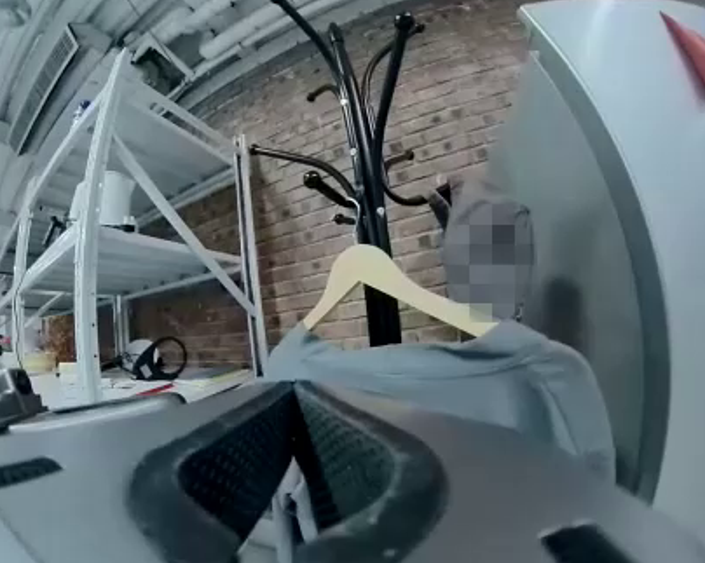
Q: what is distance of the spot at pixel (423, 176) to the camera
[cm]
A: Around 86.3 centimetres.
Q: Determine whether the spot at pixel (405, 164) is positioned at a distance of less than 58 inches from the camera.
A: Yep.
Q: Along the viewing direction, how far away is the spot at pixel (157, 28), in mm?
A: The depth is 725 millimetres.
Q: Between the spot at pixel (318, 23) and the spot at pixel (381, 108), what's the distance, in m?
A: ~1.260 metres
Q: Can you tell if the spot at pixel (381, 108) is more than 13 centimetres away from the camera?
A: Yep.
